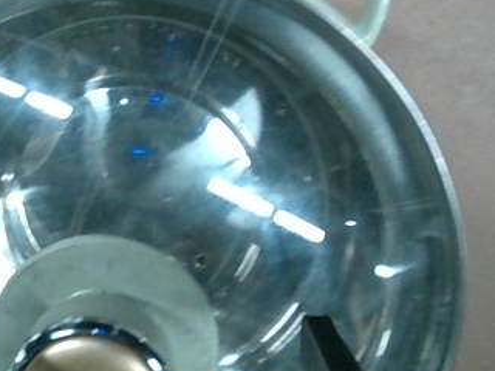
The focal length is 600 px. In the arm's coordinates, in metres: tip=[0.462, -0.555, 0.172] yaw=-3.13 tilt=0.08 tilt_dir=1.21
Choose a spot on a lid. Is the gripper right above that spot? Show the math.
Lid: at (84, 98)
Going straight down, the gripper lands at: (124, 346)
Error right in the picture ≈ -0.030 m
Error up in the picture ≈ 0.051 m
Picture right, in the arm's axes = (cos(yaw), sin(yaw)) = (cos(-3.13), sin(-3.13)) = (-1.000, -0.012)
Picture up, in the arm's axes = (-sin(yaw), cos(yaw)) = (0.012, -1.000)
Move = error right × picture right + error up × picture up = -0.030 × (-1.000, -0.012) + 0.051 × (0.012, -1.000) = (0.031, -0.051) m
New position = tip + move = (0.462, -0.555) + (0.031, -0.051) = (0.493, -0.606) m
Length of the move = √(0.031² + (-0.051)²) = 0.060 m
Lined up (within 0.02 m)? 0.060 ≥ 0.02, so no
